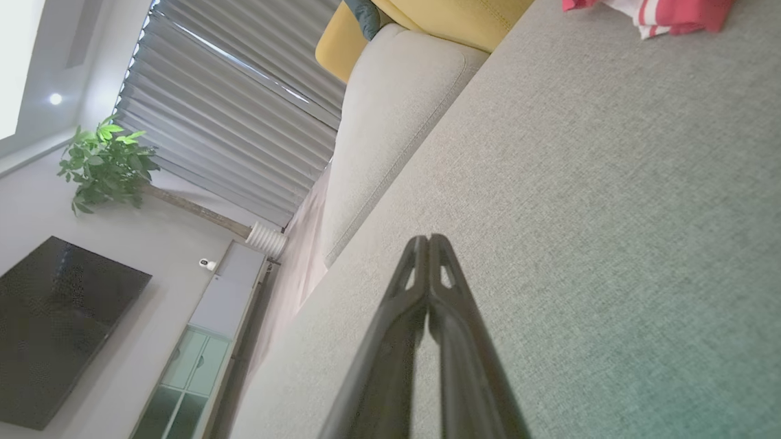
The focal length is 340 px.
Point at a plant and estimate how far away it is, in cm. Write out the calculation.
Location: (105, 161)
Edge pixels: (69, 182), (154, 149)
Apparent size = √((154 − 69)² + (182 − 149)²) = 91 px
Physical size ≈ 75.9 cm
Depth = focal length × physical size ÷ apparent size = 340 × 75.9 ÷ 91 = 283.6 cm
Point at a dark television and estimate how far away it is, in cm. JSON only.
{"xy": [46, 329], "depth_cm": 196.1}
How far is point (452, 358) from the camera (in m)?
0.07
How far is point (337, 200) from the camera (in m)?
0.77
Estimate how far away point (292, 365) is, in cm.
41.9
